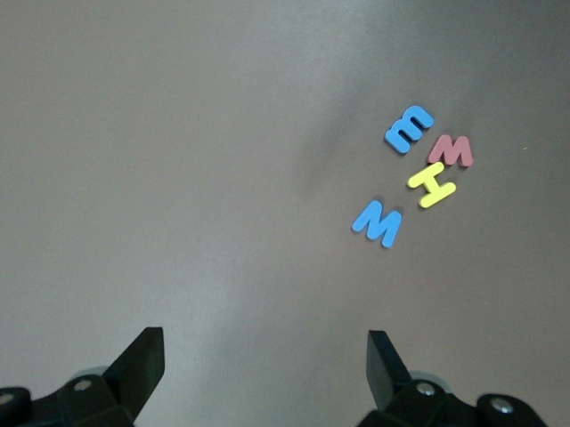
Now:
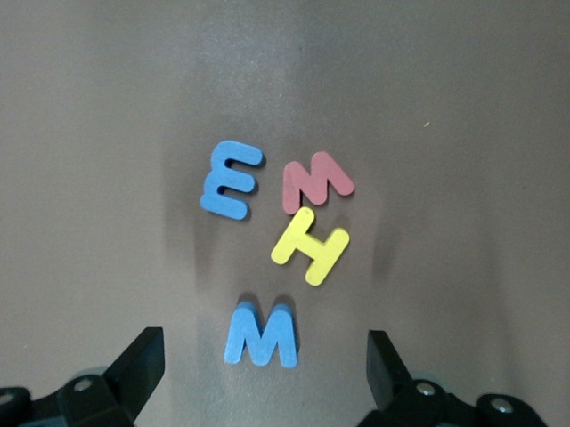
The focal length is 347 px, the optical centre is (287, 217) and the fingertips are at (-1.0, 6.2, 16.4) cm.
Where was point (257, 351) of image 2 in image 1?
[373, 229]
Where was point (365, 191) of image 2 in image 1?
[475, 169]
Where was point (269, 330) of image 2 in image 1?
[386, 220]
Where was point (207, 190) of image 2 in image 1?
[393, 128]
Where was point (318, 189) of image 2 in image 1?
[453, 155]
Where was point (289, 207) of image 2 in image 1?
[432, 158]
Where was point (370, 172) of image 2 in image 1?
[484, 159]
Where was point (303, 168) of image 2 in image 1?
[451, 141]
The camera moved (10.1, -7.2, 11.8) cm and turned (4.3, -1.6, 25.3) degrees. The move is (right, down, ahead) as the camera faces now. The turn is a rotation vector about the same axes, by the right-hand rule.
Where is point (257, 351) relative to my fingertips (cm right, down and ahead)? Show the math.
Match in image 1: (373, 229)
Lens distortion: small
With the camera's turn undone = (373, 229) rotated by (-4.3, 1.6, -25.3) degrees = (386, 214)
Disparity in y = 214 - 351 = -137 px
Pixels from centre = 214 - 217 = -3 px
Depth = (focal length × move down - pixels from centre × move ahead) / disparity = (347 × (-7.2) - (-3) × 11.8) / (-137) = (-2498.4 - (-35.4)) / (-137) = -2463 / (-137) = 18.0 cm
Right of the camera = (x - centre x) × depth / focal length = (257 - 287) × 18.0 / 347 = -1.6 cm
Down from the camera = (y - centre y) × depth / focal length = (351 - 217) × 18.0 / 347 = 7.0 cm
From the fingertips = (right, down, depth) - fingertips = (-1.6, 7.0, 18.0) - (-1.0, 6.2, 16.4) = (-0.6, 0.8, 1.6) cm
Between the fingers? maybe
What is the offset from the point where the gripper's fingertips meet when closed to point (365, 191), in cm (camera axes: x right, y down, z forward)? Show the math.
Match in image 1: (475, 169)
Lens distortion: small
With the camera's turn undone = (475, 169) rotated by (-4.3, 1.6, -25.3) degrees = (451, 117)
Disparity in x = 451 - 365 = 86 px
Pixels from centre = 451 - 287 = 164 px
Depth = (focal length × move right - pixels from centre × move ahead) / disparity = (347 × 10.1 - 164 × 11.8) / 86 = (3504.7 - 1935.2) / 86 = 1569.5 / 86 = 18.2 cm
Right of the camera = (x - centre x) × depth / focal length = (365 - 287) × 18.2 / 347 = 4.1 cm
Down from the camera = (y - centre y) × depth / focal length = (191 - 217) × 18.2 / 347 = -1.4 cm
From the fingertips = (right, down, depth) - fingertips = (4.1, -1.4, 18.2) - (-1.0, 6.2, 16.4) = (5.1, -7.6, 1.8) cm
Between the fingers? no
